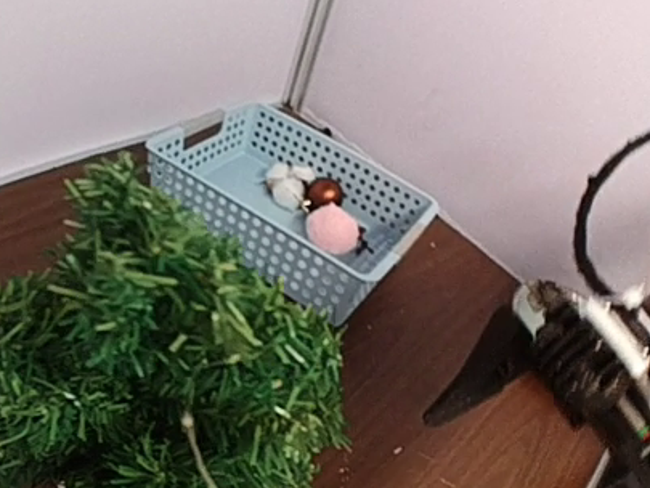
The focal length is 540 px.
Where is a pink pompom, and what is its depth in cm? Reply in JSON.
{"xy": [334, 231], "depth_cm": 61.4}
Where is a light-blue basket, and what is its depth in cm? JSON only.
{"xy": [235, 203], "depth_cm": 53.6}
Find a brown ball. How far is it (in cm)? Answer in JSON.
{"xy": [323, 191], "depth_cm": 65.6}
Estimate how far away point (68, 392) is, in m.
0.208
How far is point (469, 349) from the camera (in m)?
0.581
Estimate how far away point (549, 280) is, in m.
0.725
